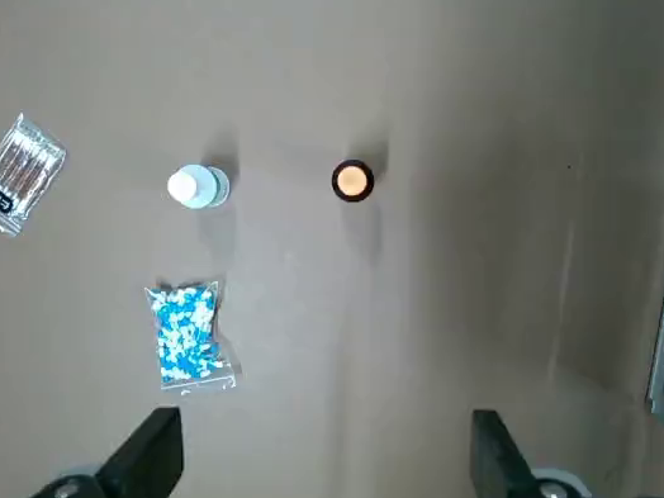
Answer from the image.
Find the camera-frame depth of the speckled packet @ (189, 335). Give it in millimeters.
around 610 mm
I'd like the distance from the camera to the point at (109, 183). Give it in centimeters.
around 60.7 cm
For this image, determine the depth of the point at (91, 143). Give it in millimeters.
around 603 mm
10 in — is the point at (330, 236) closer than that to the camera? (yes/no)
no
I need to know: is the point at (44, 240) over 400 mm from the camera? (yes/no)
yes
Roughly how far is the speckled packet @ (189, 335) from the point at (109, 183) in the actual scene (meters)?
around 0.208 m
